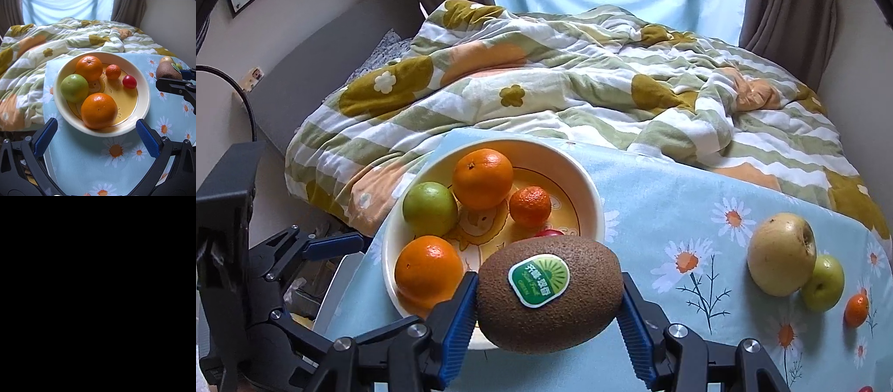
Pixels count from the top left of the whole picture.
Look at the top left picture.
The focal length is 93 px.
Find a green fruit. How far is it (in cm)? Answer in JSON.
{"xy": [74, 88], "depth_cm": 14.8}
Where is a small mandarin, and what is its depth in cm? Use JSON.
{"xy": [113, 71], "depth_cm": 19.6}
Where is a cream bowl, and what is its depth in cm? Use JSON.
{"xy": [146, 105], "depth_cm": 16.2}
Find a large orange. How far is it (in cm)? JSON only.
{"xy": [99, 111], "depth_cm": 12.6}
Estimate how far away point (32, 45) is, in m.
0.50
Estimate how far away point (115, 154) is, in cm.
14.2
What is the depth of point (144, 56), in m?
0.31
